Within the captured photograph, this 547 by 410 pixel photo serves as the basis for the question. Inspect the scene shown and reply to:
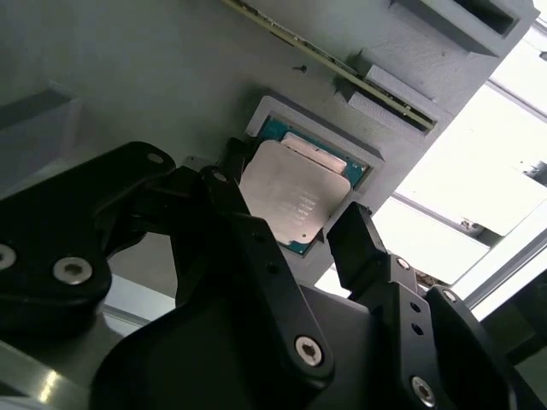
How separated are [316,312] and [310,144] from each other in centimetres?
7.5

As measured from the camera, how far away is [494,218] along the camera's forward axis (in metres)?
0.173

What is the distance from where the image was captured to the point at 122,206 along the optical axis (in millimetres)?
88

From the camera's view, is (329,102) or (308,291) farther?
(329,102)

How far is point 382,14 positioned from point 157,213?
0.106 metres

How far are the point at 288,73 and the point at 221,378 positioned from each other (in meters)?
0.113

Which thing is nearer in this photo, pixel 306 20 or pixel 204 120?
pixel 306 20

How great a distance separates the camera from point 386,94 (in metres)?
0.116

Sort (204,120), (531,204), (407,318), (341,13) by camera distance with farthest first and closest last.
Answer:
(531,204) > (204,120) > (341,13) > (407,318)

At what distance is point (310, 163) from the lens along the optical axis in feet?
0.454

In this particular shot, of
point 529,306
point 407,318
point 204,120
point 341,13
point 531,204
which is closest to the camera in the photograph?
point 407,318

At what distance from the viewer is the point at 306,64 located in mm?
133

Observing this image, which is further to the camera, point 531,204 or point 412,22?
point 531,204

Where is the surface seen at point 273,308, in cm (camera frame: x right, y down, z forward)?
(0.0, 2.1, 6.8)

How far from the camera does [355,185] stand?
147 millimetres

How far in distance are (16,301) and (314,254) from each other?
12.9 centimetres

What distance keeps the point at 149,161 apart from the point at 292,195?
0.064 metres

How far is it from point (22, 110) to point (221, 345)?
0.116m

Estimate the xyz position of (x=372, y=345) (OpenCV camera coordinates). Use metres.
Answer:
(0.024, 0.035, 0.081)

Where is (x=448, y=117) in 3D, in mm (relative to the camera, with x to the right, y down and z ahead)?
(74, -36, 141)

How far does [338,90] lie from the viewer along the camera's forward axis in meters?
0.137

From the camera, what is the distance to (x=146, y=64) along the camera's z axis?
0.444 feet

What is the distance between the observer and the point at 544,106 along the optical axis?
145mm
